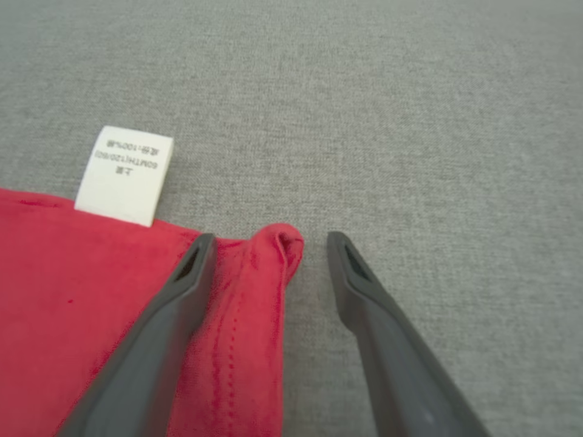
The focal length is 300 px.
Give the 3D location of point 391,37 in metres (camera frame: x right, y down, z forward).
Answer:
(0.055, -0.101, 0.171)

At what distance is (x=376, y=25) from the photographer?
178 mm

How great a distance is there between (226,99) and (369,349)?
116mm

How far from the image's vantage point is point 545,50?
18.0 centimetres

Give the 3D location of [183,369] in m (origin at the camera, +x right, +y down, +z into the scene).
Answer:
(-0.029, 0.041, 0.078)

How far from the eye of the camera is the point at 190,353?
7.9 centimetres

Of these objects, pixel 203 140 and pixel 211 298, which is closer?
pixel 211 298

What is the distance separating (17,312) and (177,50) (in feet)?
0.454

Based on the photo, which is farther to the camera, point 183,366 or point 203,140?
point 203,140

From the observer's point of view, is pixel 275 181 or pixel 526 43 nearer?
pixel 275 181

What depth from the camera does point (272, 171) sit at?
0.118 m

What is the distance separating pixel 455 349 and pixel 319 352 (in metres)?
0.041

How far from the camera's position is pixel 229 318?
0.082 m

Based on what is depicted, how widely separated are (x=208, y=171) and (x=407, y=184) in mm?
77

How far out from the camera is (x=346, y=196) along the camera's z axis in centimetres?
11.6

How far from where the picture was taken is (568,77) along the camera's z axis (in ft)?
0.551

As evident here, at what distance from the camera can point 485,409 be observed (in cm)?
8.9

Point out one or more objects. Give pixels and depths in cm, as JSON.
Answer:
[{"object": "tag", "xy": [124, 176], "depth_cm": 9.6}, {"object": "red hem", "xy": [248, 340], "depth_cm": 8.0}]
